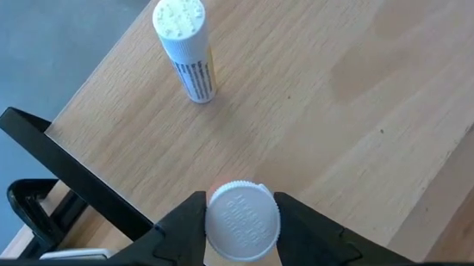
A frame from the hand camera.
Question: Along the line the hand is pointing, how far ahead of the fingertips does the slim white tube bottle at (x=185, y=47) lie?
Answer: About 1.0 centimeters.

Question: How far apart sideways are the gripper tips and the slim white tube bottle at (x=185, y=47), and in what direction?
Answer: Left 2.2 centimeters.

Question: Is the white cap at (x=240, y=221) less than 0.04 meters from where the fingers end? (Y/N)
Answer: Y.

